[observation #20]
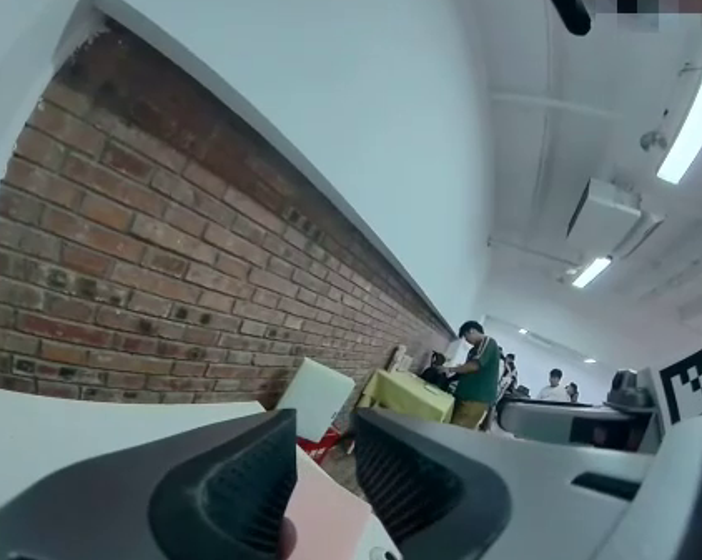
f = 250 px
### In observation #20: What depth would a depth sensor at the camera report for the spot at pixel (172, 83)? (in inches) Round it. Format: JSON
{"result_in": 16}

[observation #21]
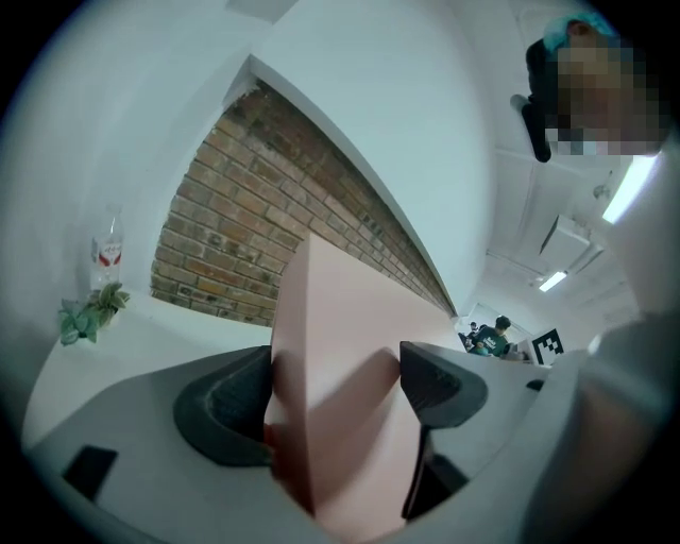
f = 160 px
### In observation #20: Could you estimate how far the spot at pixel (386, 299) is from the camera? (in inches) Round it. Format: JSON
{"result_in": 65}

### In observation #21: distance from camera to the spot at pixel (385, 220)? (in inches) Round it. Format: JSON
{"result_in": 35}

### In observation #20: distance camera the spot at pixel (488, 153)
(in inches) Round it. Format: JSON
{"result_in": 87}

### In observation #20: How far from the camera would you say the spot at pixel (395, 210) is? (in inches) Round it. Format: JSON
{"result_in": 42}

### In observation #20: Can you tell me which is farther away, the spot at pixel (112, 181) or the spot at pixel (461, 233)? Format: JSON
{"result": "spot at pixel (461, 233)"}

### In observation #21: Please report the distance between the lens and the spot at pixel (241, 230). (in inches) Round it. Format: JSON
{"result_in": 20}

